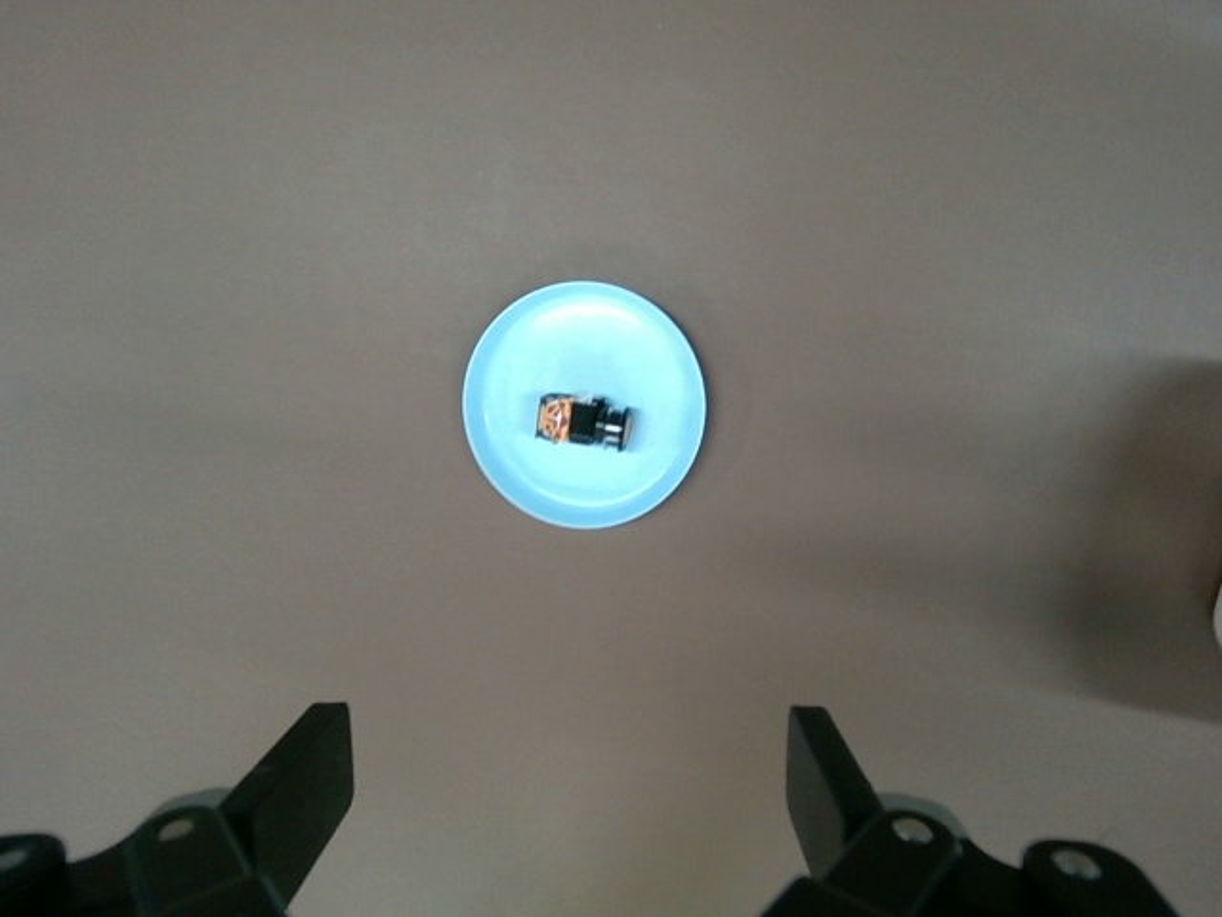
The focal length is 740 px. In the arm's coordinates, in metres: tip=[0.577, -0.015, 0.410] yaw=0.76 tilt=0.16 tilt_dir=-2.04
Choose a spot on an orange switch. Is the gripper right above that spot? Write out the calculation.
Orange switch: at (583, 423)
Going straight down, the gripper lands at: (684, 474)
Offset right in the image ≈ -0.072 m
Offset up in the image ≈ 0.041 m
Image right, in the arm's axes = (cos(yaw), sin(yaw)) = (cos(0.76), sin(0.76)) = (0.725, 0.689)
Image up, in the arm's axes = (-sin(yaw), cos(yaw)) = (-0.689, 0.725)
Move = offset right × image right + offset up × image up = -0.072 × (0.725, 0.689) + 0.041 × (-0.689, 0.725) = (-0.080, -0.020) m
New position = tip + move = (0.577, -0.015) + (-0.080, -0.020) = (0.497, -0.035) m
Length of the move = √((-0.080)² + (-0.020)²) = 0.082 m
Lined up (within 0.02 m)? 0.082 ≥ 0.02, so no
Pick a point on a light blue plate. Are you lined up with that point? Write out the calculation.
Light blue plate: at (575, 493)
Going straight down, the gripper lands at: (684, 474)
Offset right in the image ≈ -0.085 m
Offset up in the image ≈ -0.017 m
Image right, in the arm's axes = (cos(yaw), sin(yaw)) = (cos(0.76), sin(0.76)) = (0.725, 0.689)
Image up, in the arm's axes = (-sin(yaw), cos(yaw)) = (-0.689, 0.725)
Move = offset right × image right + offset up × image up = -0.085 × (0.725, 0.689) + (-0.017) × (-0.689, 0.725) = (-0.050, -0.071) m
New position = tip + move = (0.577, -0.015) + (-0.050, -0.071) = (0.527, -0.086) m
Length of the move = √((-0.050)² + (-0.071)²) = 0.087 m
Lined up (within 0.02 m)? 0.087 ≥ 0.02, so no
